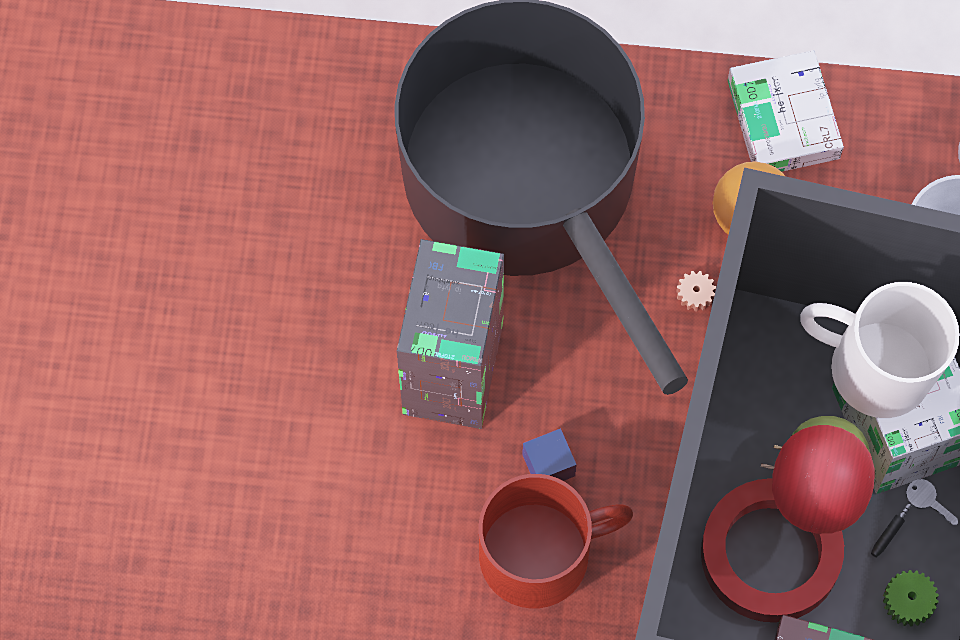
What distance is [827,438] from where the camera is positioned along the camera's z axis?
2.083m

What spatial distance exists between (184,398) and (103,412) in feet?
0.218

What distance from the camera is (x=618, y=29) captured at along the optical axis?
122.39 inches

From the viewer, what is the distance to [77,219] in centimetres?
231.8

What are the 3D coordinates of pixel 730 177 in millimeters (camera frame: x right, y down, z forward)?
(204, -116, 2270)

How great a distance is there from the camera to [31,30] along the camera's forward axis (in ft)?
7.797

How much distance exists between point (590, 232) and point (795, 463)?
253mm

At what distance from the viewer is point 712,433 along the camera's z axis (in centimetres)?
224.9

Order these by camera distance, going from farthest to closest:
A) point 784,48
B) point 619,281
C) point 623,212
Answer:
1. point 784,48
2. point 623,212
3. point 619,281

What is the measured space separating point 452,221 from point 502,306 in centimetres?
8.0

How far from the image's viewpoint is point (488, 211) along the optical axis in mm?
2314

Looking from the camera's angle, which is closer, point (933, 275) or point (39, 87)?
point (933, 275)

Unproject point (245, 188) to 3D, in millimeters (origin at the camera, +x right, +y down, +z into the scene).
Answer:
(-196, -110, 2326)

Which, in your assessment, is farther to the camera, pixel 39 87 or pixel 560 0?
pixel 560 0

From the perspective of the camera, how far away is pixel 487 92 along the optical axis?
2.351 meters

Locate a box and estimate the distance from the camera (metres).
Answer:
(451, 333), 2.113 metres

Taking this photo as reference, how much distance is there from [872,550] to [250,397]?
0.515 metres

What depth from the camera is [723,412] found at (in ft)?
7.398
